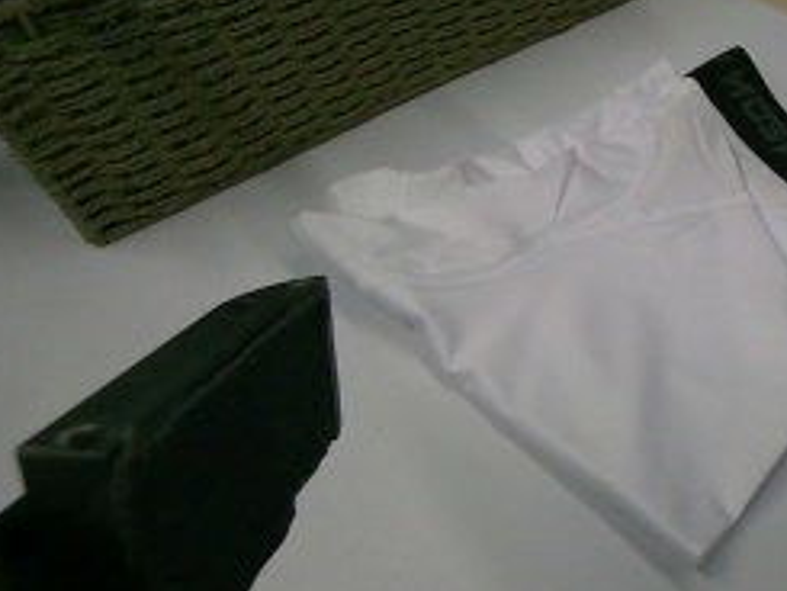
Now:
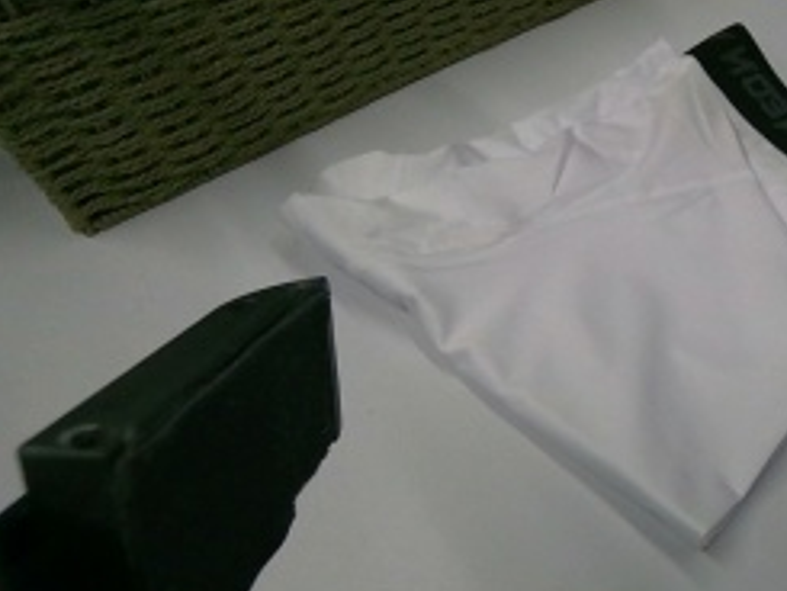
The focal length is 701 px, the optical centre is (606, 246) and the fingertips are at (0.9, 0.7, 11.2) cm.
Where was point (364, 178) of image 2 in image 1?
[372, 195]
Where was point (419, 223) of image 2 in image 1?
[425, 242]
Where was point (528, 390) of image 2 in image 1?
[531, 411]
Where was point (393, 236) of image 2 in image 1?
[400, 255]
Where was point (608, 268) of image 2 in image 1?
[609, 290]
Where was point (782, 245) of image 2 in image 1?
[777, 271]
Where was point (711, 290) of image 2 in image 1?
[708, 314]
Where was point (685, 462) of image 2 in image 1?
[681, 485]
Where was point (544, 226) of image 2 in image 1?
[547, 247]
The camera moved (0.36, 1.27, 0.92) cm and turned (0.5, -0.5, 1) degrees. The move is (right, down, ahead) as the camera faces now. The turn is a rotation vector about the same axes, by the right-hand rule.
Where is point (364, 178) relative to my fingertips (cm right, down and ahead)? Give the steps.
In image 1: (372, 195)
Lens distortion: small
Corrected for the turn = (372, 195) rotated by (-0.5, 0.5, -1) degrees = (378, 205)
Disparity in y = 205 − 178 = 27 px
Pixels from centre = 205 − 246 = -41 px
Depth = (focal length × move down − pixels from centre × move ahead) / disparity = (701 × 1.27 − (-41) × 0.92) / 27 = (890.27 − (-37.72)) / 27 = 927.99 / 27 = 34.4 cm
Right of the camera = (x − centre x) × depth / focal length = (364 − 606) × 34.4 / 701 = -11.9 cm
Down from the camera = (y − centre y) × depth / focal length = (178 − 246) × 34.4 / 701 = -3.3 cm
Offset = (right, down, depth) − fingertips = (-11.9, -3.3, 34.4) − (0.9, 0.7, 11.2) = (-12.8, -4.0, 23.2) cm
Would the fingertips close on that exact spot? no
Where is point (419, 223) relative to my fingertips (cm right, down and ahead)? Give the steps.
In image 1: (425, 242)
Lens distortion: small
Corrected for the turn = (425, 242) rotated by (-0.5, 0.5, -1) degrees = (432, 251)
Disparity in y = 251 − 223 = 28 px
Pixels from centre = 251 − 246 = 5 px
Depth = (focal length × move down − pixels from centre × move ahead) / disparity = (701 × 1.27 − 5 × 0.92) / 28 = (890.27 − 4.6) / 28 = 885.67 / 28 = 31.6 cm
Right of the camera = (x − centre x) × depth / focal length = (419 − 606) × 31.6 / 701 = -8.4 cm
Down from the camera = (y − centre y) × depth / focal length = (223 − 246) × 31.6 / 701 = -1.0 cm
Offset = (right, down, depth) − fingertips = (-8.4, -1.0, 31.6) − (0.9, 0.7, 11.2) = (-9.3, -1.7, 20.4) cm
Would the fingertips close on that exact spot? no
